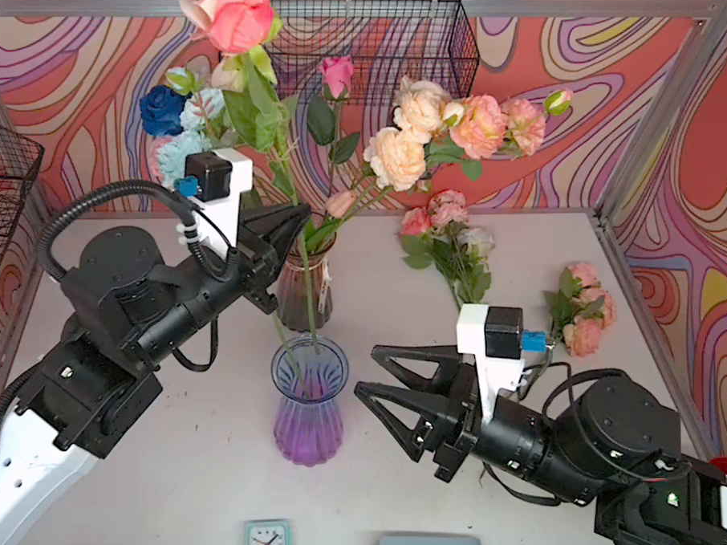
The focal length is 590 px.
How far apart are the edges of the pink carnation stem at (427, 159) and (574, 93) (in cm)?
18.7
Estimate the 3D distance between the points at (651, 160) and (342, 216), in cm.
70.4
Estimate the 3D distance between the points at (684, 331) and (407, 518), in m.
0.608
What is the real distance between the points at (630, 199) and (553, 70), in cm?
35.8
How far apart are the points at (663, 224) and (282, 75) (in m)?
0.762
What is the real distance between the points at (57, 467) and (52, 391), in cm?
5.6
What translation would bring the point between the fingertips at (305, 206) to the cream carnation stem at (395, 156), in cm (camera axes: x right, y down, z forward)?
11.1, -7.7, 15.0
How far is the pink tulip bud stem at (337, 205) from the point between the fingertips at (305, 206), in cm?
27.3
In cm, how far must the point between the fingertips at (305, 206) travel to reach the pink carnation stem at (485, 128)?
28.0
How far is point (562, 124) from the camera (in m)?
1.134
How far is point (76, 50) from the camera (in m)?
0.999
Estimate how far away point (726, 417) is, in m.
0.939
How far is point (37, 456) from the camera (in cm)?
41.9
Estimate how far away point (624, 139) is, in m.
1.158
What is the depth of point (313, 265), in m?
0.934
